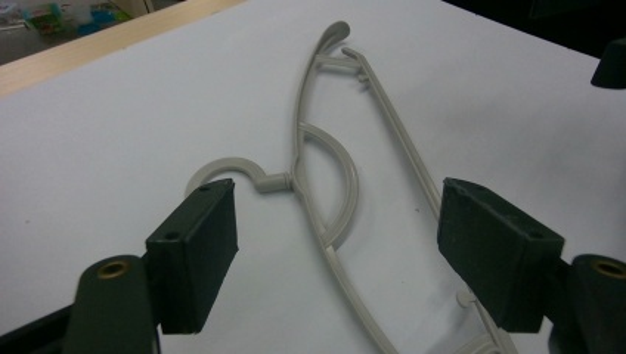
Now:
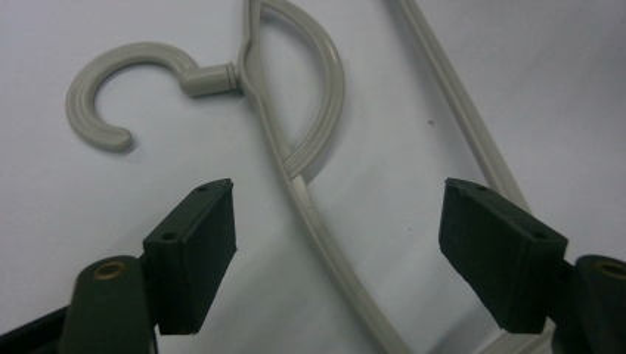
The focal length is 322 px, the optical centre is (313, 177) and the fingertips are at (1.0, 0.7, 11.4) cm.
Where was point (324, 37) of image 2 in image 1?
[343, 151]
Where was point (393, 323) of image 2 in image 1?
[390, 339]
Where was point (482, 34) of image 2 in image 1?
[453, 147]
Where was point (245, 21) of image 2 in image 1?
[295, 144]
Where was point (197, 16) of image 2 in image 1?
[263, 139]
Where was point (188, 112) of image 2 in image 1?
[258, 203]
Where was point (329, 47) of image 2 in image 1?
[347, 157]
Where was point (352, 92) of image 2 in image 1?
[363, 191]
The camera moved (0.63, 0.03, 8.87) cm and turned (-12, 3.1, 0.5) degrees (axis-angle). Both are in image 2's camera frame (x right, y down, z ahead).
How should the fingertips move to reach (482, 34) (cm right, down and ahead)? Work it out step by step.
In image 1: (453, 147)
Lens distortion: small
Corrected for the turn = (453, 147) rotated by (12, -3.1, -0.5) degrees = (438, 77)
Parallax in x = 438 - 482 = -44 px
Pixels from centre = 438 - 313 = 125 px
Depth = (focal length * move right - pixels from centre * move ahead) / parallax = (322 * 0.63 - 125 * 8.87) / (-44) = (202.86 - 1108.75) / (-44) = -905.89 / (-44) = 20.6 cm
Right of the camera ~ 10.9 cm
Down from the camera ~ -9.3 cm
Offset = (right, down, depth) - fingertips = (10.9, -9.3, 20.6) - (1.0, 0.7, 11.4) = (9.9, -10.0, 9.2) cm
Is that point where the fingertips would close? no
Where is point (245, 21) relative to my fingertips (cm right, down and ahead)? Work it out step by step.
In image 1: (295, 144)
Lens distortion: small
Corrected for the turn = (295, 144) rotated by (12, -3.1, -0.5) degrees = (276, 73)
Parallax in y = 73 - 21 = 52 px
Pixels from centre = 73 - 177 = -104 px
Depth = (focal length * move down - pixels from centre * move ahead) / parallax = (322 * 0.03 - (-104) * 8.87) / 52 = (9.66 - (-922.48)) / 52 = 932.14 / 52 = 17.9 cm
Right of the camera = (x - centre x) * depth / focal length = (245 - 313) * 17.9 / 322 = -3.8 cm
Down from the camera = (y - centre y) * depth / focal length = (21 - 177) * 17.9 / 322 = -8.7 cm
Offset = (right, down, depth) - fingertips = (-3.8, -8.7, 17.9) - (1.0, 0.7, 11.4) = (-4.8, -9.4, 6.5) cm
Is that point where the fingertips would close? no
